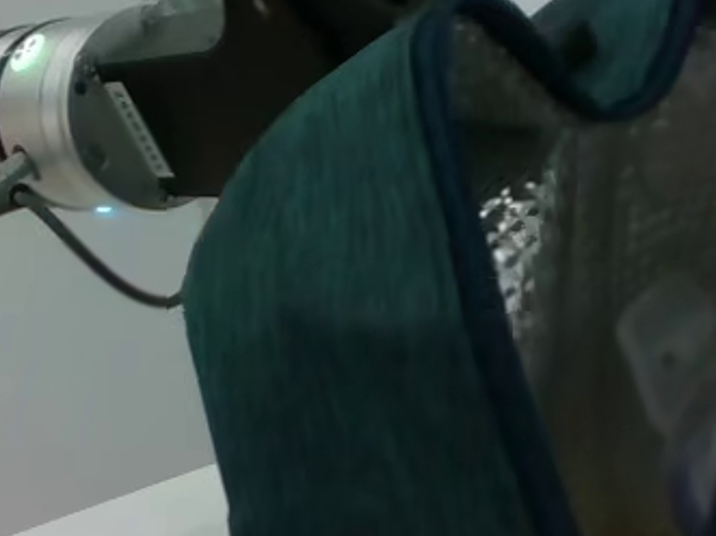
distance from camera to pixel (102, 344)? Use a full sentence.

The distance from the camera to pixel (102, 344) is 1344 mm.

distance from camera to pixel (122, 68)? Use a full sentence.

The distance from the camera to pixel (122, 68) is 303 mm.

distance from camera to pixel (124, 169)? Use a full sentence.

The distance from the camera to pixel (124, 169) is 323 mm.

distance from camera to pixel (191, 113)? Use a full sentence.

The distance from the camera to pixel (191, 113) is 293 mm.

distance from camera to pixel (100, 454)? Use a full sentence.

The distance from the camera to pixel (100, 454) is 1356 mm.

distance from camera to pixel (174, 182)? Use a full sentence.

The distance from the camera to pixel (174, 182) is 319 mm.

